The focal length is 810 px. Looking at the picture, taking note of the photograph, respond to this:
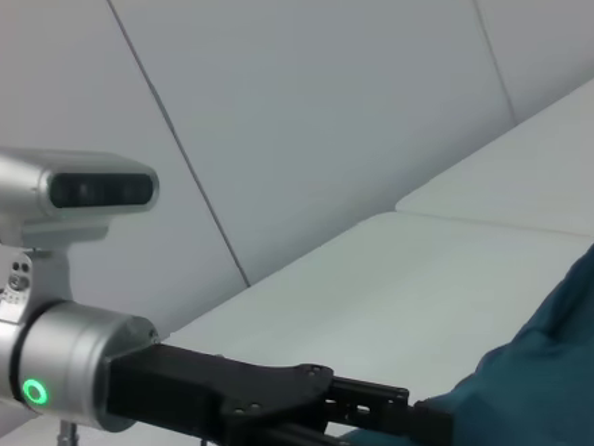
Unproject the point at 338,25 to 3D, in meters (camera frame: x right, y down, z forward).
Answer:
(0.045, -0.215, 0.899)

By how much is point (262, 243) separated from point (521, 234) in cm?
32.3

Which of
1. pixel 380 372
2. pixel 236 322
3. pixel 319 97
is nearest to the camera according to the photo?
pixel 380 372

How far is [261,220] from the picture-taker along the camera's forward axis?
2.983 ft

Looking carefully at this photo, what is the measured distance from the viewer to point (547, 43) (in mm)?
1006

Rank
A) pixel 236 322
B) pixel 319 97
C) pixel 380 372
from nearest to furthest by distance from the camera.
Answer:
pixel 380 372
pixel 236 322
pixel 319 97

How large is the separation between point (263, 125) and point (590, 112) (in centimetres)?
35.2

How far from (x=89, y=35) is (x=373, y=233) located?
1.122 feet

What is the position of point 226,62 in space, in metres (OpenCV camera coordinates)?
(-0.074, -0.167, 0.860)

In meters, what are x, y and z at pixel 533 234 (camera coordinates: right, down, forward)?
(0.194, 0.010, 0.674)

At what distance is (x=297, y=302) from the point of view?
76.5 centimetres

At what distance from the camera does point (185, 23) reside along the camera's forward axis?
83.6 centimetres

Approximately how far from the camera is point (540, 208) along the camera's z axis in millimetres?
714

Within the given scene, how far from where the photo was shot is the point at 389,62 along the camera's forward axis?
93.3 cm

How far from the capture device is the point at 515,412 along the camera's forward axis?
1.459 feet

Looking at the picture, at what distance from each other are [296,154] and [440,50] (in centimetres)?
21.1

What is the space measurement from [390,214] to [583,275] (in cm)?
35.5

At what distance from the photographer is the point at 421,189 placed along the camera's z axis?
910mm

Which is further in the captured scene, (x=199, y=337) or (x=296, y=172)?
(x=296, y=172)

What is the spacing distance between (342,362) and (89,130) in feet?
1.214

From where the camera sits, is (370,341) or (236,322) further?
(236,322)

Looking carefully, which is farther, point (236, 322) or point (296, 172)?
point (296, 172)

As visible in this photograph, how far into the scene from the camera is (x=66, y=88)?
0.797 metres
